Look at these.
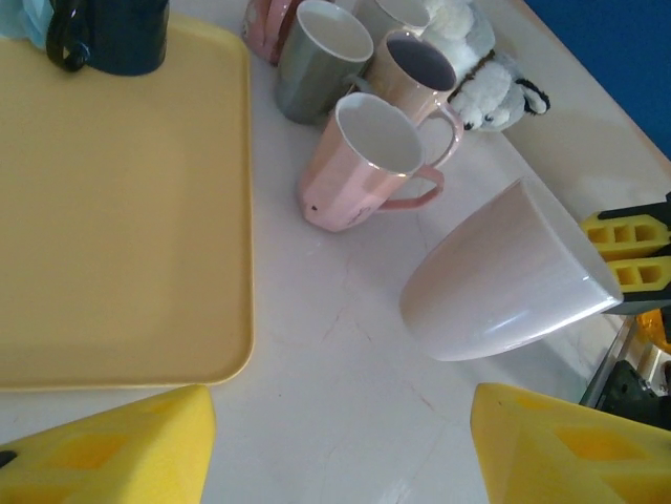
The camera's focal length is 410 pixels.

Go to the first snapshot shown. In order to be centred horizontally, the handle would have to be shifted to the right.
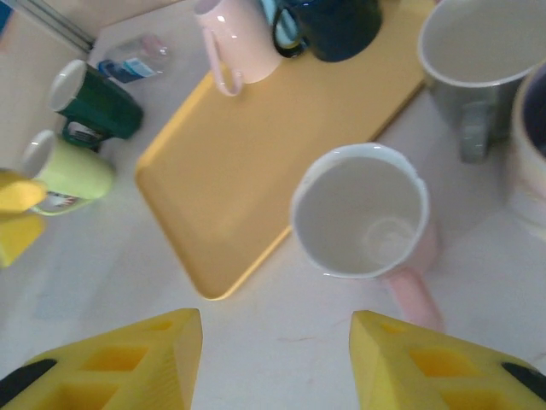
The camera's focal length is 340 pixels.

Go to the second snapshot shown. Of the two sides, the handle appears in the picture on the right.
